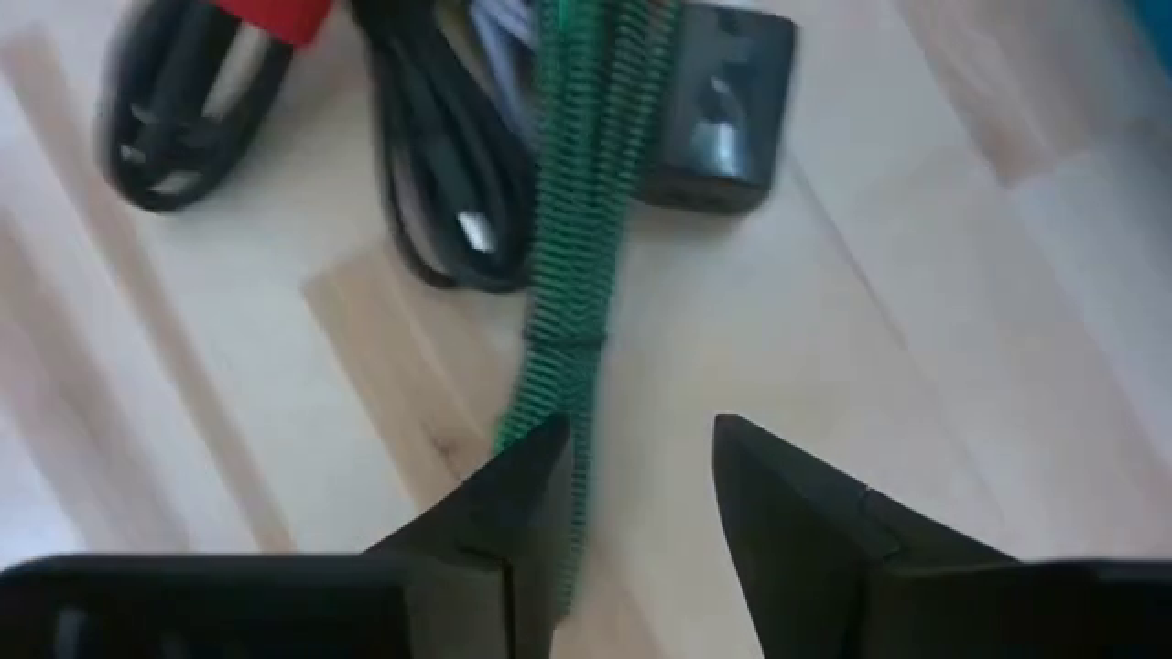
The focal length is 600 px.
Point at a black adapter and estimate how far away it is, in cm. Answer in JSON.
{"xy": [722, 110], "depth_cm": 12.8}
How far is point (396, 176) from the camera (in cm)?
14.6
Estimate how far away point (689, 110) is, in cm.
12.8
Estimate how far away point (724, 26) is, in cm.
12.8
